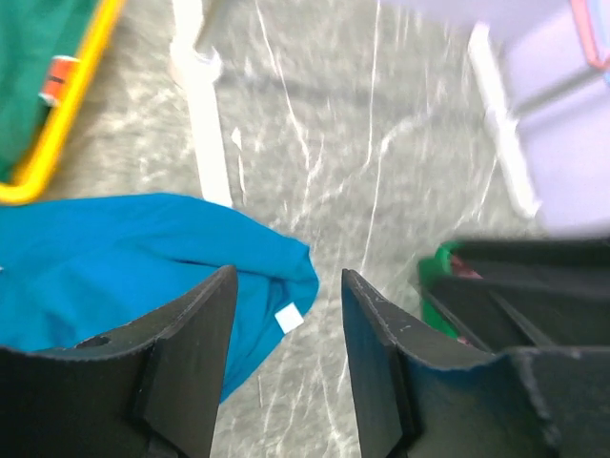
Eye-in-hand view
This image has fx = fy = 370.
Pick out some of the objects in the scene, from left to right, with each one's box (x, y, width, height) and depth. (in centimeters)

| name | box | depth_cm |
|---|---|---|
| blue cloth | [0, 194, 318, 206] | 30.1 |
| yellow-framed green container | [0, 0, 126, 205] | 29.6 |
| orange and white object | [39, 55, 39, 52] | 32.2 |
| white plastic strip | [171, 0, 62, 207] | 42.1 |
| white plastic strip | [468, 23, 72, 196] | 68.8 |

